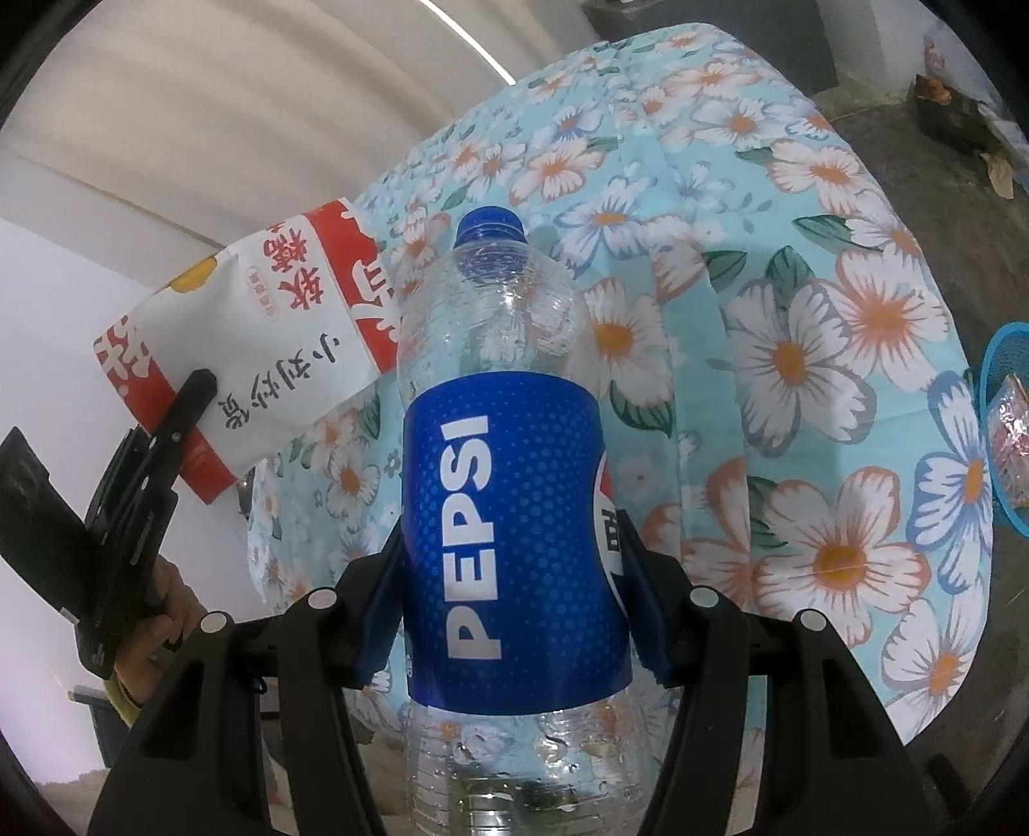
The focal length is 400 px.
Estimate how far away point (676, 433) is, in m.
0.15
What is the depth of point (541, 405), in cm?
9.8
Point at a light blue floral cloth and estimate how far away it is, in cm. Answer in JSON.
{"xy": [791, 431], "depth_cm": 12.4}
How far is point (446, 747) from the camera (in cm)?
7.0
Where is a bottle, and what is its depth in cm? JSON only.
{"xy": [527, 732], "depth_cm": 6.9}
